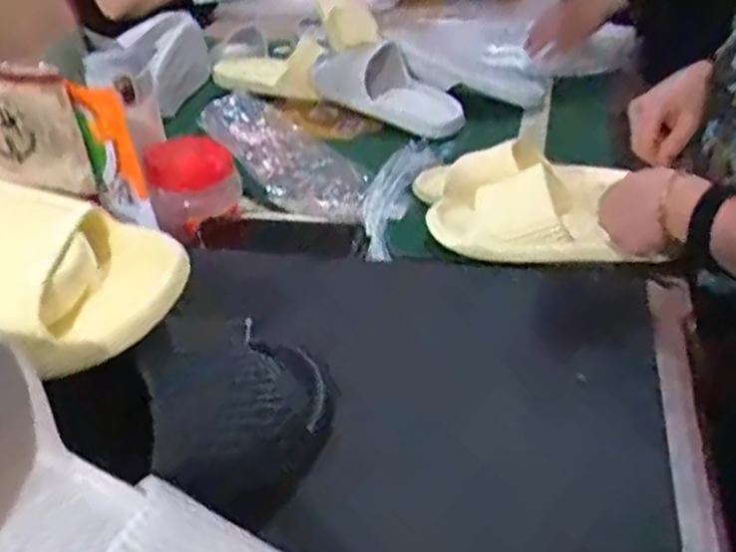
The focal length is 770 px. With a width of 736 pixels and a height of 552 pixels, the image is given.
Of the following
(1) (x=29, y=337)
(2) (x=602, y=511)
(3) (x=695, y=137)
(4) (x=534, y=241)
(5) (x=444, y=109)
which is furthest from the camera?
(5) (x=444, y=109)

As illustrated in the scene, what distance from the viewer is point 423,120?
125.1 cm

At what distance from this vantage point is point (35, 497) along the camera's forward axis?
0.972 ft

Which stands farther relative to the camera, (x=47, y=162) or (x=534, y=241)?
(x=534, y=241)

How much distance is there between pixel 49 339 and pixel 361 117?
970 mm

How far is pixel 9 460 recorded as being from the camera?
0.33m

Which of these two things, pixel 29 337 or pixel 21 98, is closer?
pixel 29 337

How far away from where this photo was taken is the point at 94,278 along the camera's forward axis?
38.9cm

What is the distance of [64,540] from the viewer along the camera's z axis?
278 mm

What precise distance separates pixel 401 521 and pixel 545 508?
0.10 m

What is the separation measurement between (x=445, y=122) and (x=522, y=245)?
0.48 meters

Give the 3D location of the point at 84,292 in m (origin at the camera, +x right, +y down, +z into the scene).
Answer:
(-0.140, 0.008, 0.380)

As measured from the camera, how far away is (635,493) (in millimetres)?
457

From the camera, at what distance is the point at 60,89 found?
672 mm

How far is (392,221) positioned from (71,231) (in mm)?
576

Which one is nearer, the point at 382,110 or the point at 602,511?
the point at 602,511

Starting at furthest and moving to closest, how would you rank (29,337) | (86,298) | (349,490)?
(349,490) > (86,298) > (29,337)

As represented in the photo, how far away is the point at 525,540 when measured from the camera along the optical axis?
50.4 centimetres

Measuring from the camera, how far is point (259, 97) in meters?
1.32

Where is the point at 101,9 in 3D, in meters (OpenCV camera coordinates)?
(-0.717, -0.717, 2.070)

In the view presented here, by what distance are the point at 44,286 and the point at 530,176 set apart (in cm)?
60.1

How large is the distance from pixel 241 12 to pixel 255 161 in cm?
89.1

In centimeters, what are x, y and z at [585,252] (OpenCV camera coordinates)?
(21.7, -2.3, 76.6)
